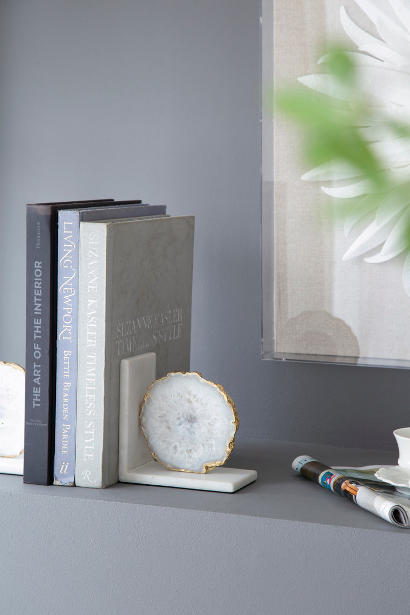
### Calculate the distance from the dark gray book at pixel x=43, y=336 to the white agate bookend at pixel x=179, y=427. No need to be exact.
Straight line: 19 cm.

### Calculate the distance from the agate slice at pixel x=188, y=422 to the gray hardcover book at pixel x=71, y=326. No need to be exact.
Straight line: 17 cm.

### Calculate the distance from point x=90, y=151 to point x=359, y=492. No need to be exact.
Straight line: 62 cm.

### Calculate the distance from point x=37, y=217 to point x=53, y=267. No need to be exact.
Straight line: 6 cm.

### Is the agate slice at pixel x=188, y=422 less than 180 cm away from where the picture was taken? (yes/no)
yes

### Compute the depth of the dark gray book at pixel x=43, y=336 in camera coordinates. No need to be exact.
It's about 109 cm away.

